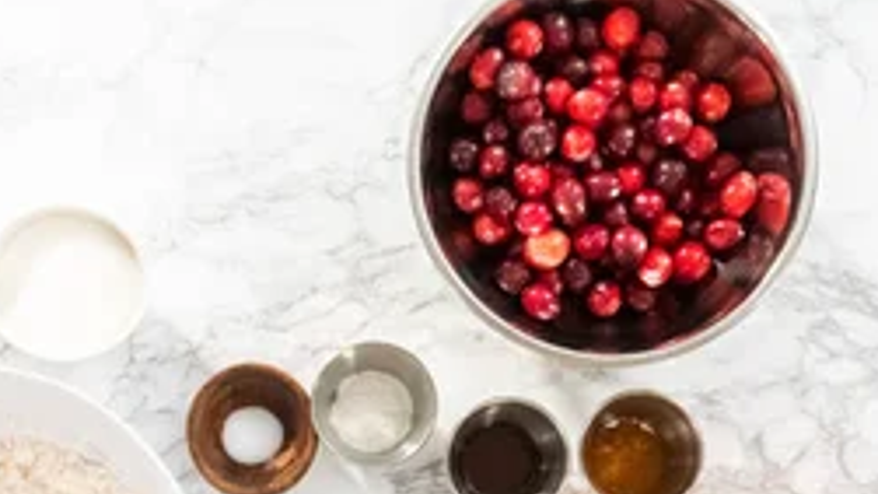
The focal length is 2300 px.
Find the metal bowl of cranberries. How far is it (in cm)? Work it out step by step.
Pixel: (613, 162)
Edge pixels: (463, 29), (760, 299)
Span in the image = √((760 − 463)² + (299 − 29)²) = 401 px
Real span ≈ 17.4 cm
Depth = focal length × real span / span in the image = 2300 × 17.4 / 401 = 99.8 cm
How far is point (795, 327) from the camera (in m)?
1.079
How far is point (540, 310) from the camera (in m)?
0.997
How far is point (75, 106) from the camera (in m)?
1.083
